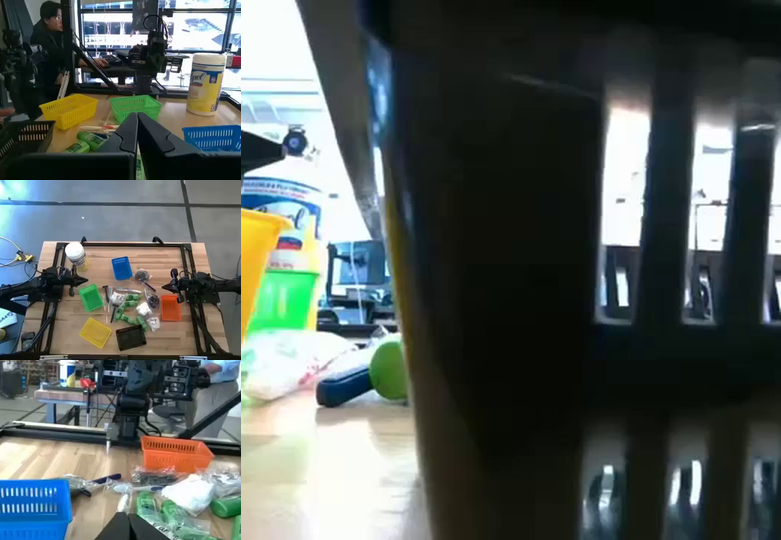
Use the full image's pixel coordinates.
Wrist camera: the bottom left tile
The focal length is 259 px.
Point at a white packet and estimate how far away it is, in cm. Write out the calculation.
Pixel: (194, 491)
Edge pixels: (176, 483), (209, 503)
Apparent size = √((209 - 176)² + (503 - 483)²) = 39 px
Physical size ≈ 6.9 cm
Depth = focal length × physical size / apparent size = 259 × 6.9 / 39 = 45.8 cm
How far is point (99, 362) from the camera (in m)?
0.52
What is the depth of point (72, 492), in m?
0.47
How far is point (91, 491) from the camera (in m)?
0.49
